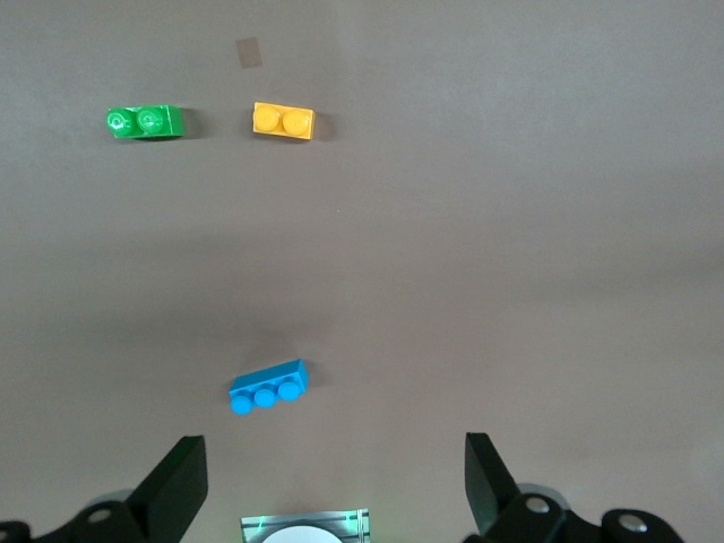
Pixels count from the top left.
Exchanging the green two-stud brick at [143, 121] with the yellow block at [283, 120], does the yellow block at [283, 120] travel toward the image's right or left side?
(a) left
(b) right
Answer:
a
If you extend the line from the blue three-stud brick at [267, 386] through the green two-stud brick at [143, 121] beyond the green two-stud brick at [143, 121], does it keep heading right or left horizontally?
(a) left
(b) right
Answer:
a
